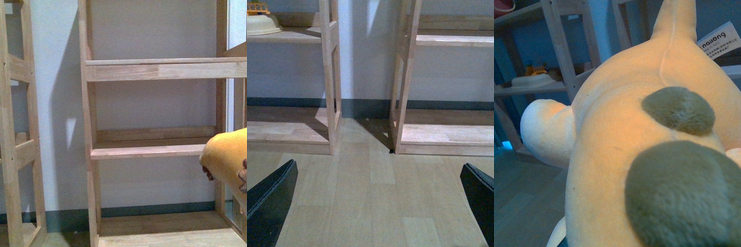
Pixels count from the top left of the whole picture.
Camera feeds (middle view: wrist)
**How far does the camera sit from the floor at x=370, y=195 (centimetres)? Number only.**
70.3

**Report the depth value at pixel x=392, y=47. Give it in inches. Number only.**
37.2

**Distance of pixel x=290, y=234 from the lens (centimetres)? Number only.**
56.3

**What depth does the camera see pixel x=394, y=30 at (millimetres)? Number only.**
900

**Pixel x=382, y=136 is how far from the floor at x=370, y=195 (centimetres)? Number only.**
36.8

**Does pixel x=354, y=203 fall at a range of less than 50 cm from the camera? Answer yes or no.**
no

